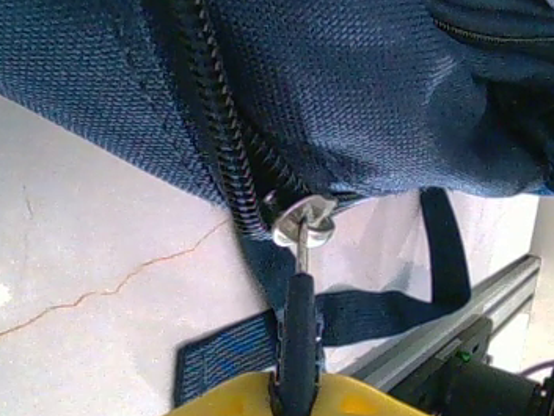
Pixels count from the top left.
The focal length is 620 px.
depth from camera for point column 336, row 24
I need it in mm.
Estimated at 98 mm.
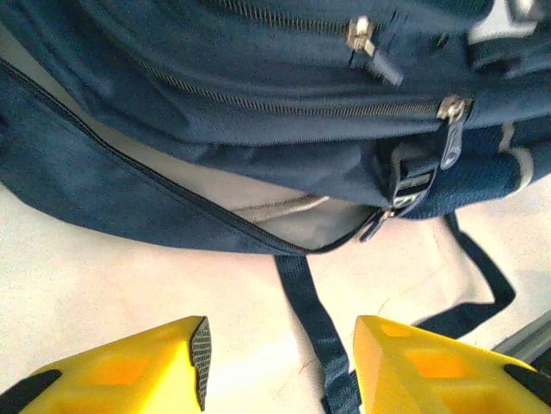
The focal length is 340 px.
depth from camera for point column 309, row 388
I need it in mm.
Estimated at 235 mm.
